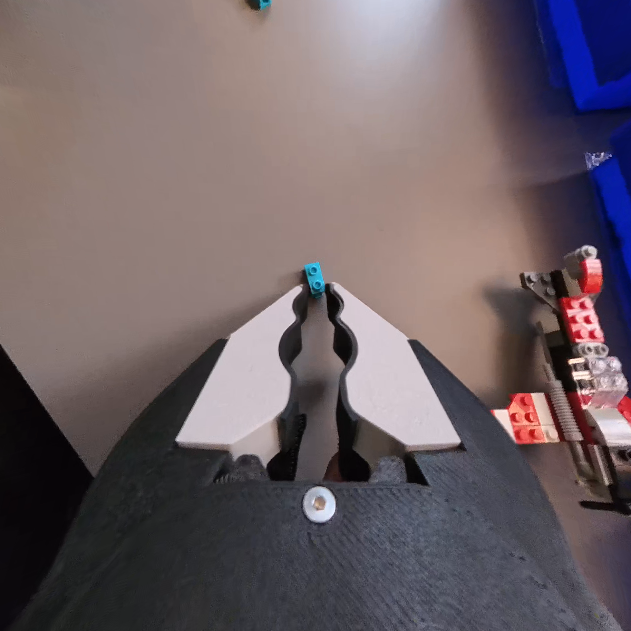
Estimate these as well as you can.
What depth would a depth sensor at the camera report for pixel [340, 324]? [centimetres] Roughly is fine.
10 cm

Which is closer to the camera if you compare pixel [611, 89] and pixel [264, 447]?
pixel [264, 447]

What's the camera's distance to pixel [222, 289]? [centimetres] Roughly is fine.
15 cm

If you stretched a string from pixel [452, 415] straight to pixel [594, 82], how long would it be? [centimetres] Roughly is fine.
24 cm

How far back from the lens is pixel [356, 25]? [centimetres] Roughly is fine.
18 cm

